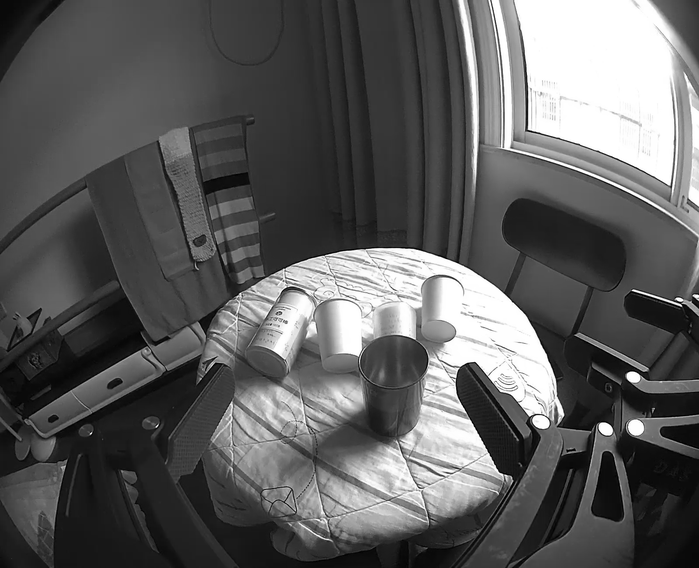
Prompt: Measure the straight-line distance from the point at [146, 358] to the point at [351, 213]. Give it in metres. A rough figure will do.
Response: 1.27m

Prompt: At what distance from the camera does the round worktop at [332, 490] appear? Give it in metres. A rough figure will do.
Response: 0.22m

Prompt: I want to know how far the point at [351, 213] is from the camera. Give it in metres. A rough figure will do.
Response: 1.38m

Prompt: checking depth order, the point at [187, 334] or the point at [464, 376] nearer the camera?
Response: the point at [464, 376]

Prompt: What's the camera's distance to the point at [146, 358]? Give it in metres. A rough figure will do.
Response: 0.99m

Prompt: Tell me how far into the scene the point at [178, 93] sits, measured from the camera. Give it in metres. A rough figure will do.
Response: 0.85m

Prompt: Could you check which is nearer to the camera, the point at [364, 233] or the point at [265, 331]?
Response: the point at [265, 331]

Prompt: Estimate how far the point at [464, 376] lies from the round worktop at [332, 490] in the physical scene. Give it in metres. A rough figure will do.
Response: 0.22m

